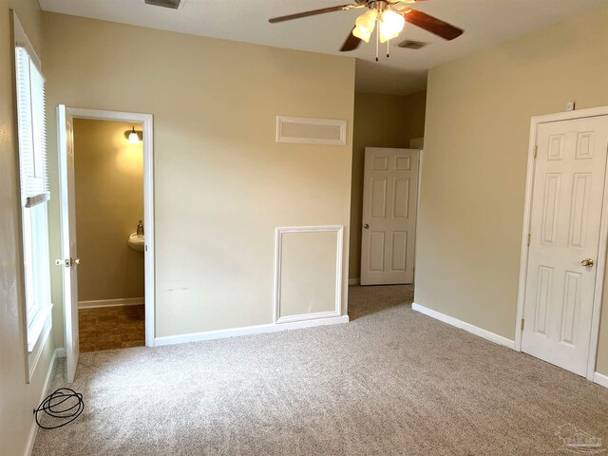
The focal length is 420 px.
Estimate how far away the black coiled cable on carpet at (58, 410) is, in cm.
274.6
